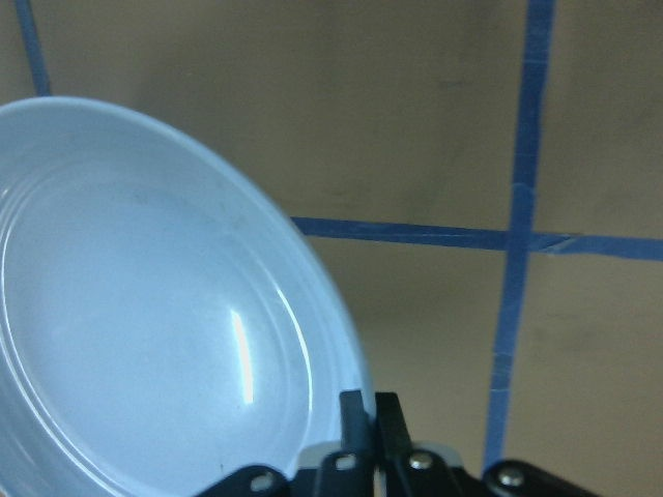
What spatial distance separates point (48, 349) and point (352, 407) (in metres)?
0.145

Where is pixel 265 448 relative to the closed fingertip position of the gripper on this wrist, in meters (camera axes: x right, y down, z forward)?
(-0.040, 0.026, 0.040)

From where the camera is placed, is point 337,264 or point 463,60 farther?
point 337,264

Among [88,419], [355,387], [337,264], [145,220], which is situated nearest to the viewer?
[355,387]

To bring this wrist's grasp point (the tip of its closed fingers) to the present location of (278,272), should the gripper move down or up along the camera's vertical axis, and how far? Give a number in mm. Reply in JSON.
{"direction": "up", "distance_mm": 48}

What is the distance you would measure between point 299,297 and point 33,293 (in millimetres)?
116

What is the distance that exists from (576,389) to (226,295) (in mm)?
175

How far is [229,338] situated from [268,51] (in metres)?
0.127

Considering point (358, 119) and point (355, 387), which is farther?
point (358, 119)

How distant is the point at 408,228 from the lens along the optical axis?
0.749 feet

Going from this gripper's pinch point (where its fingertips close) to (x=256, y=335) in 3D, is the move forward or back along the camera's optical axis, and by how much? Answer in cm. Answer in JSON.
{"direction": "forward", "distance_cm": 3.6}

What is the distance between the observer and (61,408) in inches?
8.19

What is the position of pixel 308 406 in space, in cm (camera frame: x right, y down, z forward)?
(-1.0, 6.4, 19.5)

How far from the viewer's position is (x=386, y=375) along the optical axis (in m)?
0.263

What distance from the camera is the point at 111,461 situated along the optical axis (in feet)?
0.688

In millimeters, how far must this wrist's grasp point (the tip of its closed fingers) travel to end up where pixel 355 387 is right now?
12

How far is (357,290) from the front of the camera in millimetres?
248

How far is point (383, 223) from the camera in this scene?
0.758ft

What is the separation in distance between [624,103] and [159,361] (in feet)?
0.704

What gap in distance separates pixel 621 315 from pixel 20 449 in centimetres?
27.1

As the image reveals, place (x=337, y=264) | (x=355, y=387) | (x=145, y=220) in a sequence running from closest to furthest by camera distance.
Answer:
(x=355, y=387)
(x=145, y=220)
(x=337, y=264)

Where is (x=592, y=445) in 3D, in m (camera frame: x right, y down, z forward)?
(0.132, 0.101, 0.244)

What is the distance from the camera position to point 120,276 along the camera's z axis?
0.196 metres

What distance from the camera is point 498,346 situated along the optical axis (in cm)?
23.8

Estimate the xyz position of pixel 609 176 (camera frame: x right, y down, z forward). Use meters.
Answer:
(0.113, -0.029, 0.196)

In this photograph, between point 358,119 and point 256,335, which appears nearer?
point 256,335

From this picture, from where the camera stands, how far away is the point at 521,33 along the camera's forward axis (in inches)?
7.36
